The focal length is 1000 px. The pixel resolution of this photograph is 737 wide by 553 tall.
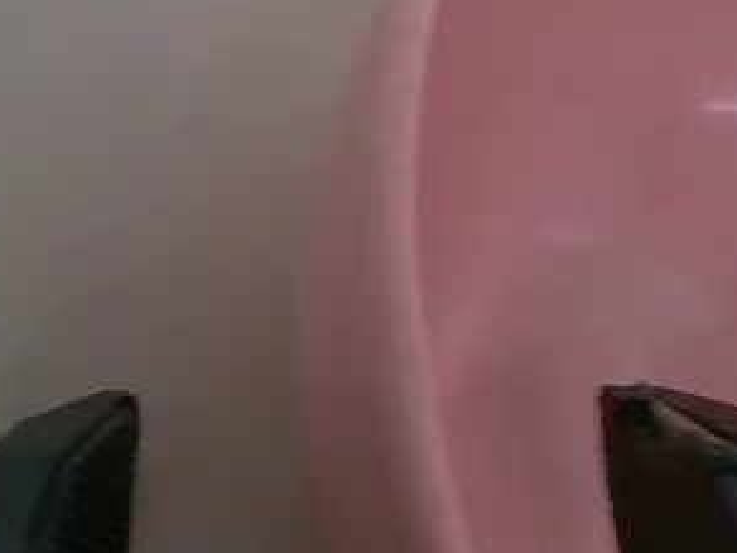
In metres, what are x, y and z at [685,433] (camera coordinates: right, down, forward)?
(0.026, 0.013, 0.084)

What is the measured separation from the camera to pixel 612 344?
14.1 cm

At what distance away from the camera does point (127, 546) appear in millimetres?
87

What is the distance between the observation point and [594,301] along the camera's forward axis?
141 millimetres

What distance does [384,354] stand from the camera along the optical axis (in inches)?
2.99

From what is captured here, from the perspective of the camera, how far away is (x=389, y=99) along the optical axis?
75 mm

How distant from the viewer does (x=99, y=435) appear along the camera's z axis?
0.271ft

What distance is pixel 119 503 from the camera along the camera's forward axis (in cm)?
8.7

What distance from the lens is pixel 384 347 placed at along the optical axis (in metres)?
0.076

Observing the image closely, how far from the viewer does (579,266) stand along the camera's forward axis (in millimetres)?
141
